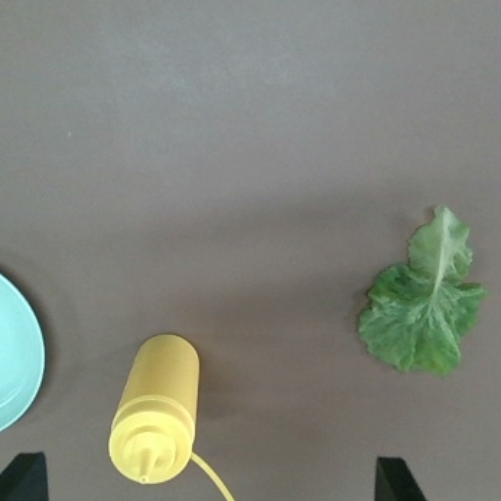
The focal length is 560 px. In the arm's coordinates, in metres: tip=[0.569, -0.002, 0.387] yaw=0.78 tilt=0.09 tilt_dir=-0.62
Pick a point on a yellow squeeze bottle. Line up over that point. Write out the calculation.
Yellow squeeze bottle: pixel (152, 438)
Going straight down, the gripper lands at: (231, 246)
Gap right in the image ≈ -0.057 m
Gap up in the image ≈ -0.111 m
Image right, in the arm's axes = (cos(yaw), sin(yaw)) = (cos(0.78), sin(0.78)) = (0.711, 0.703)
Image up, in the arm's axes = (-sin(yaw), cos(yaw)) = (-0.703, 0.711)
Move = gap right × image right + gap up × image up = -0.057 × (0.711, 0.703) + (-0.111) × (-0.703, 0.711) = (0.038, -0.119) m
New position = tip + move = (0.569, -0.002) + (0.038, -0.119) = (0.607, -0.121) m
Distance to move = √(0.038² + (-0.119)²) = 0.125 m
Lined up to begin with (within 0.02 m)? 0.125 ≥ 0.02, so no
